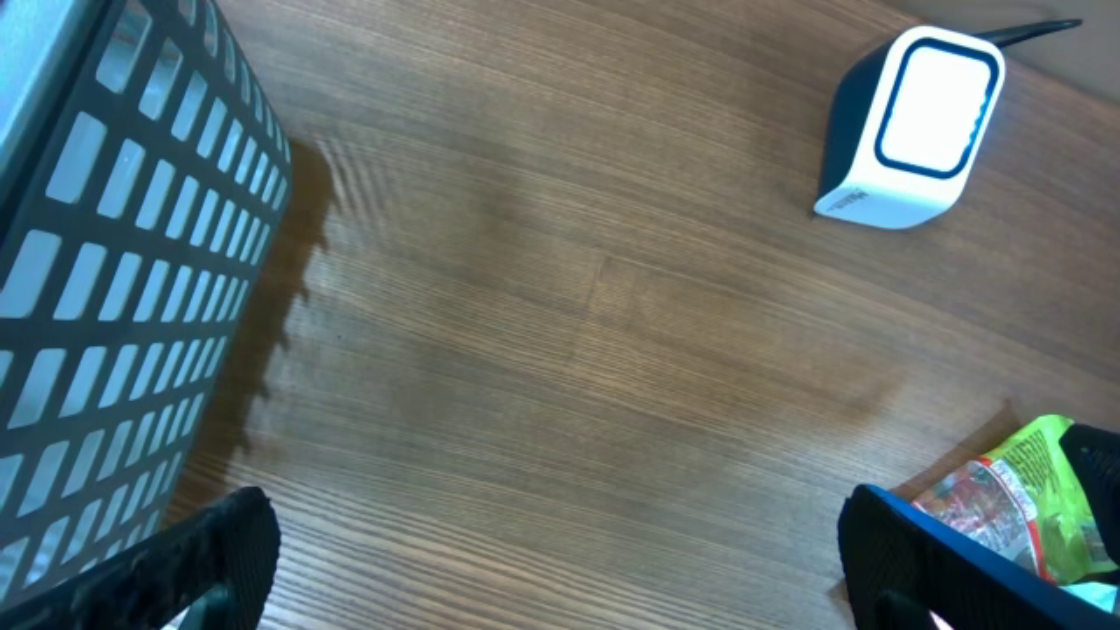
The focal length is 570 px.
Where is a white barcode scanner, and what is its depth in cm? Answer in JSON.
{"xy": [919, 90], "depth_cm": 38.2}
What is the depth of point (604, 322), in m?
0.422
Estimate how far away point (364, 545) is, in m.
0.389
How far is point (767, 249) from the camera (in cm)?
44.5
